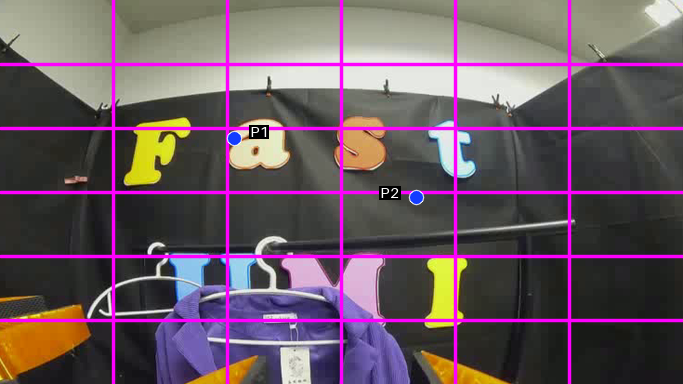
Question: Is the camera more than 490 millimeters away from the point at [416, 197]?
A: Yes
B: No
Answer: A

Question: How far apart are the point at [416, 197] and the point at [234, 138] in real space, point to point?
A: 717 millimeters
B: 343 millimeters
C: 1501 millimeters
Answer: A

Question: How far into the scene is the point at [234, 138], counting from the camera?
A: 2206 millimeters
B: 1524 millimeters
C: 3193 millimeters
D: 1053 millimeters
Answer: D

